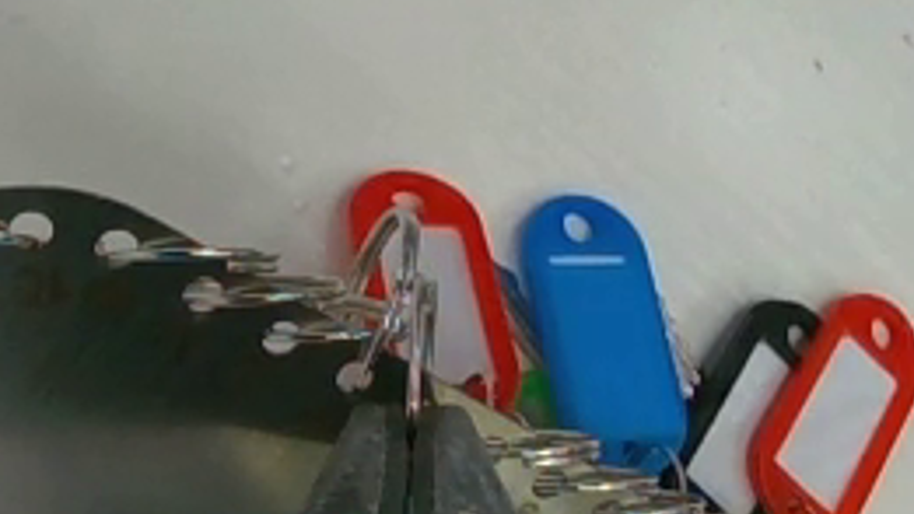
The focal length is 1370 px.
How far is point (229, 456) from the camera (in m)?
0.165
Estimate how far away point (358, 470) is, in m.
0.120
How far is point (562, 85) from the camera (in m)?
0.233
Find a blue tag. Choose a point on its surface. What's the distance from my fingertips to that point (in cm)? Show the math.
Where the fingertips would meet: at (409, 432), depth ≈ 14.9 cm
Blue tag: at (600, 319), depth ≈ 21.9 cm
Ahead = object depth - fingertip depth = 21.9 - 14.9 = 7.0 cm
Right of the fingertips ≈ 2.9 cm
Down from the fingertips ≈ -0.9 cm
Distance = √(ahead² + right² + down²) = √(7.0² + 2.9² + (-0.9)²) = 7.6 cm
